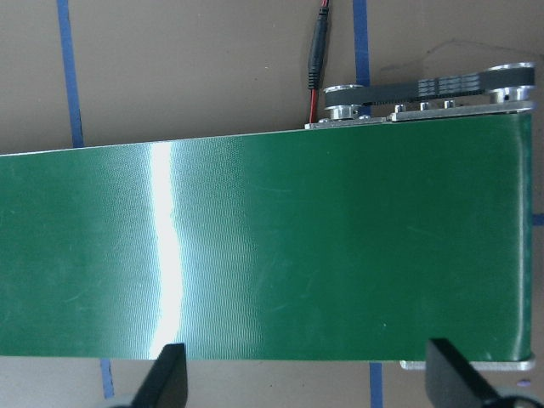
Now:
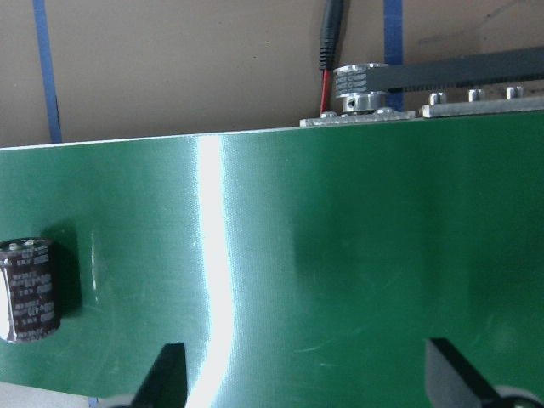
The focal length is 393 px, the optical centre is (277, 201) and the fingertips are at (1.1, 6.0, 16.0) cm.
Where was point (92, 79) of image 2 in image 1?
[114, 94]
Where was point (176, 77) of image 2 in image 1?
[189, 93]
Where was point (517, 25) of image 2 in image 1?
[450, 57]
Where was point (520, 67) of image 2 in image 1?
[456, 87]
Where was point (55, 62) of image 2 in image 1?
[80, 80]
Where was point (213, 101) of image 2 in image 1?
[221, 112]
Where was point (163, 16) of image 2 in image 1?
[179, 44]
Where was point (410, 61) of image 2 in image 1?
[374, 83]
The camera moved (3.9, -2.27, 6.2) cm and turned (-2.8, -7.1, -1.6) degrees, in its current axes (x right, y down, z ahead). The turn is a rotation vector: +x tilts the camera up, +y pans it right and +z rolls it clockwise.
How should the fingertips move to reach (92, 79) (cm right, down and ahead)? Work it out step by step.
Same point in image 1: (114, 94)
Lens distortion: small
With the camera's turn undone = (114, 94) rotated by (2.8, 7.1, 1.6) degrees = (170, 74)
Disparity in x = 170 - 92 = 78 px
Pixels from centre = 170 - 277 = -107 px
Depth = (focal length * move right - pixels from centre * move ahead) / disparity = (393 * 3.9 - (-107) * 6.2) / 78 = (1532.7 - (-663.4)) / 78 = 2196.1 / 78 = 28.2 cm
Right of the camera = (x - centre x) * depth / focal length = (92 - 277) * 28.2 / 393 = -13.3 cm
Down from the camera = (y - centre y) * depth / focal length = (79 - 201) * 28.2 / 393 = -8.8 cm
Offset = (right, down, depth) - fingertips = (-13.3, -8.8, 28.2) - (1.1, 6.0, 16.0) = (-14.4, -14.8, 12.2) cm
Would closing now pinch that exact spot? no
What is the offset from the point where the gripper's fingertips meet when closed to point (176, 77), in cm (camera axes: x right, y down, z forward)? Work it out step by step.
Same point in image 1: (189, 93)
Lens distortion: small
With the camera's turn undone = (189, 93) rotated by (2.8, 7.1, 1.6) degrees = (241, 73)
Disparity in x = 241 - 176 = 65 px
Pixels from centre = 241 - 277 = -36 px
Depth = (focal length * move right - pixels from centre * move ahead) / disparity = (393 * 3.9 - (-36) * 6.2) / 65 = (1532.7 - (-223.2)) / 65 = 1755.9 / 65 = 27.0 cm
Right of the camera = (x - centre x) * depth / focal length = (176 - 277) * 27.0 / 393 = -6.9 cm
Down from the camera = (y - centre y) * depth / focal length = (77 - 201) * 27.0 / 393 = -8.5 cm
Offset = (right, down, depth) - fingertips = (-6.9, -8.5, 27.0) - (1.1, 6.0, 16.0) = (-8.0, -14.5, 11.0) cm
Would closing now pinch that exact spot? no
